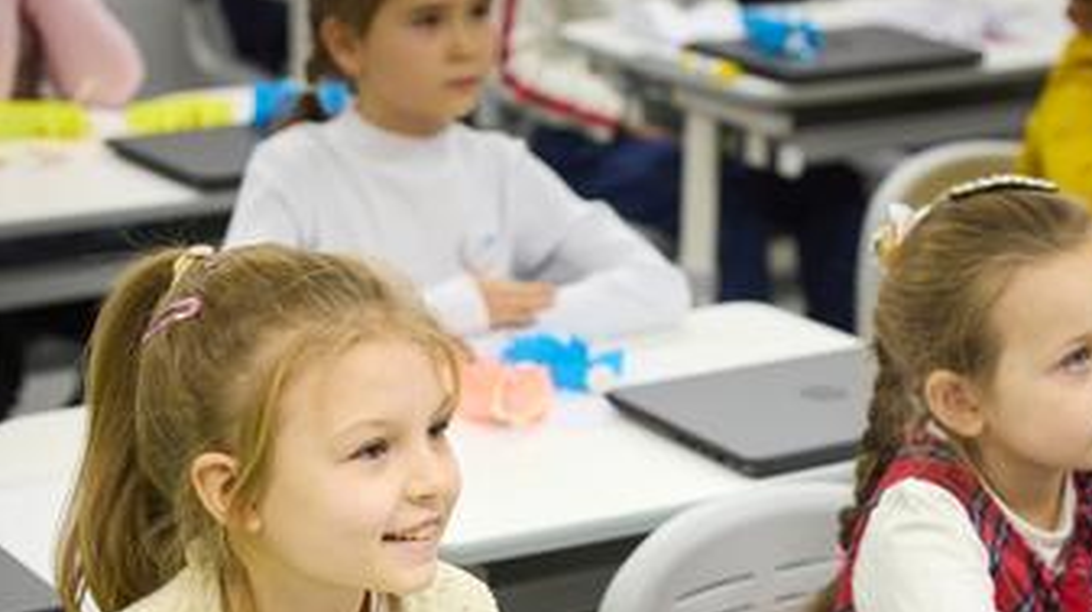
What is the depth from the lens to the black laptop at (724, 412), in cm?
280.3
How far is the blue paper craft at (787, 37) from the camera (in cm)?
446.9
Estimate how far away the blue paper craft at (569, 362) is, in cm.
297.9
